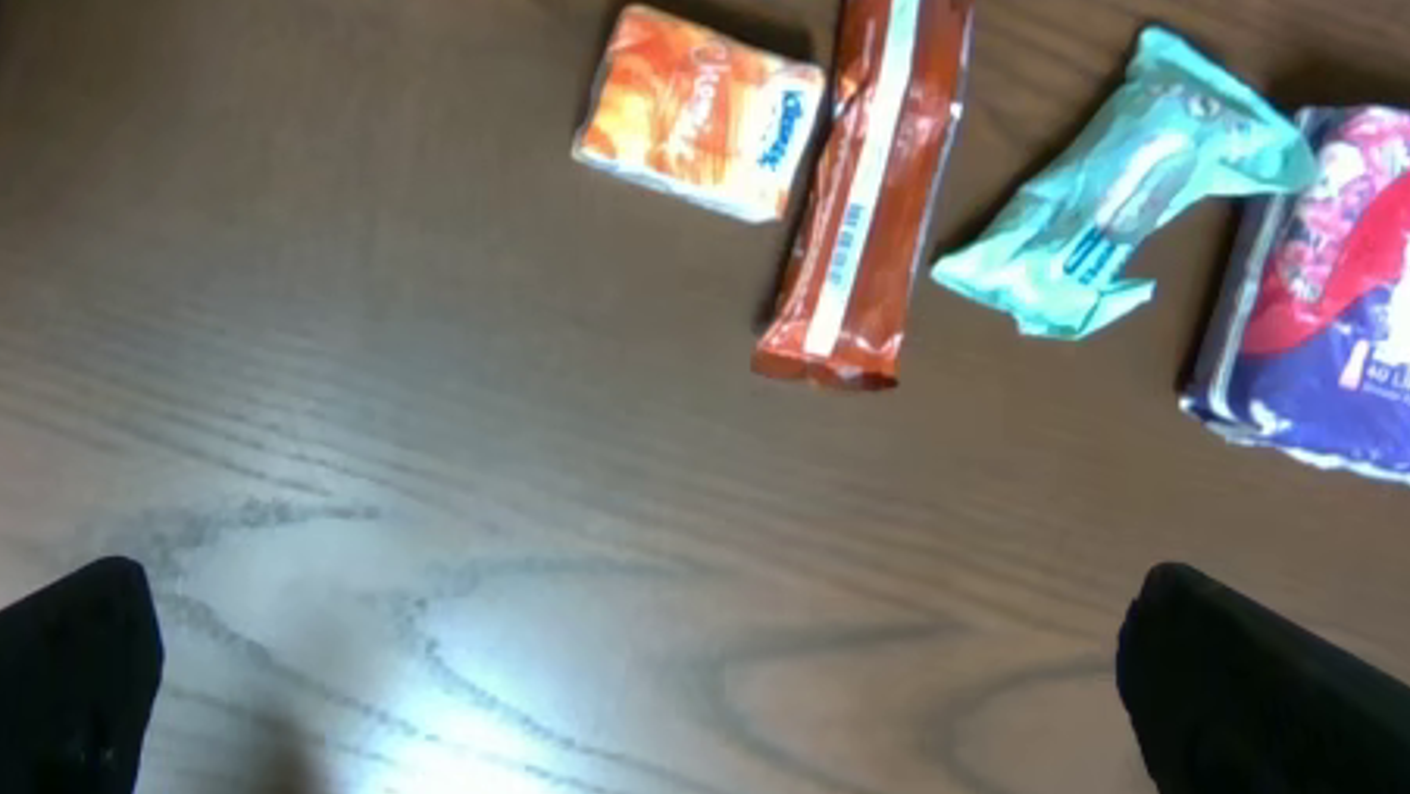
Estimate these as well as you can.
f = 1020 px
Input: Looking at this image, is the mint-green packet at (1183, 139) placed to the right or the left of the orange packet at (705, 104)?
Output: right
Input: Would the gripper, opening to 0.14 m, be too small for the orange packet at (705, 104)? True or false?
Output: False
